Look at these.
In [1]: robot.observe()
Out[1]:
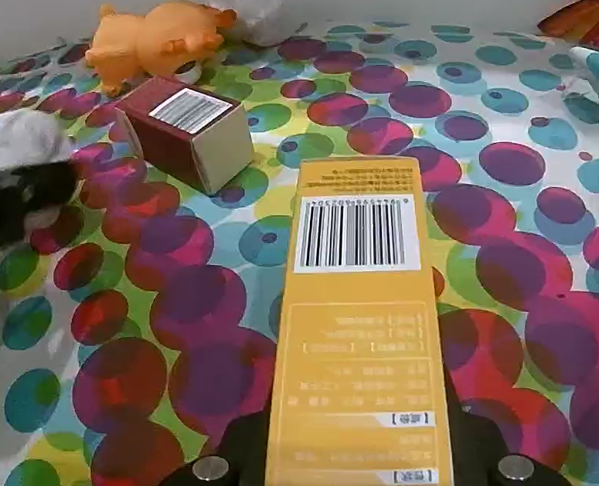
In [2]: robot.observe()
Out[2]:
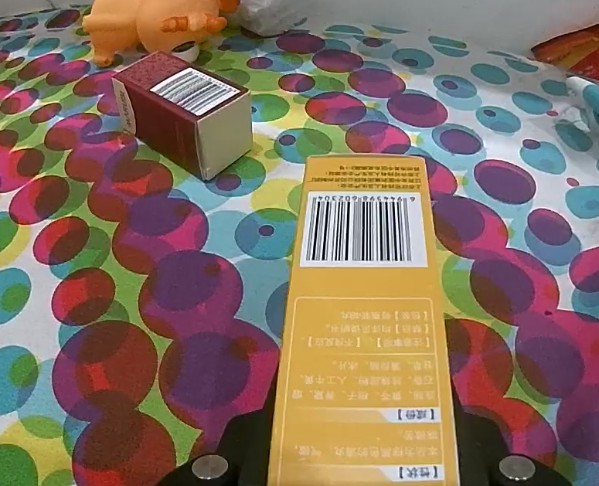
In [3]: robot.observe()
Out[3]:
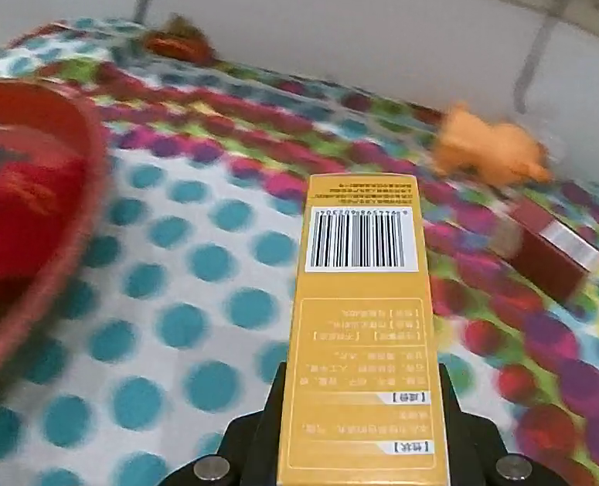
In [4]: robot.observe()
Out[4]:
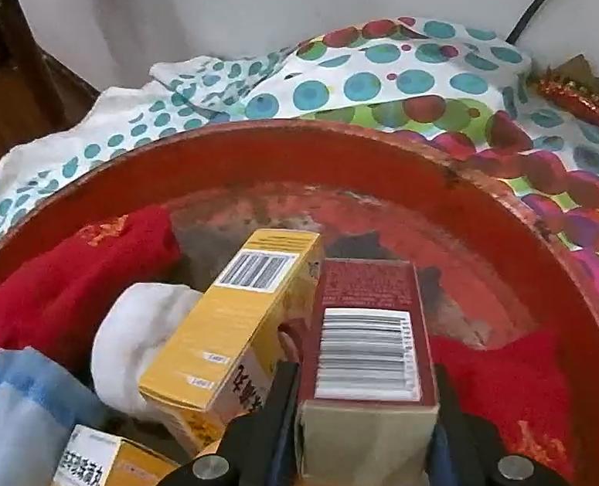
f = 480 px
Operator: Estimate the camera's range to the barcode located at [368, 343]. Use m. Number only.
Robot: 0.10
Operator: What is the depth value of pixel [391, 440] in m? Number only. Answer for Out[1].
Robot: 0.08
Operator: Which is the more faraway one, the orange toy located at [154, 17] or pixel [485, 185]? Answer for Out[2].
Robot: orange toy located at [154, 17]
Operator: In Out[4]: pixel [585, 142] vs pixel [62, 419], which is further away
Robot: pixel [585, 142]
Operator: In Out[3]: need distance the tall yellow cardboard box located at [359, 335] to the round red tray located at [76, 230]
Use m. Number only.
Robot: 0.15
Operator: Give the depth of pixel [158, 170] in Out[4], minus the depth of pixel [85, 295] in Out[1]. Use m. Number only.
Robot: 0.11
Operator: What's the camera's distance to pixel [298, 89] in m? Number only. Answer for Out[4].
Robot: 0.31
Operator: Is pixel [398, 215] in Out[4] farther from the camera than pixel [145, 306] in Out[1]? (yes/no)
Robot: yes
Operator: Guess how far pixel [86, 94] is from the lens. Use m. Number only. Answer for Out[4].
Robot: 1.42
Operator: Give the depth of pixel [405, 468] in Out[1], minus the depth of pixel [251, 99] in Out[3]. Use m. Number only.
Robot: -0.30
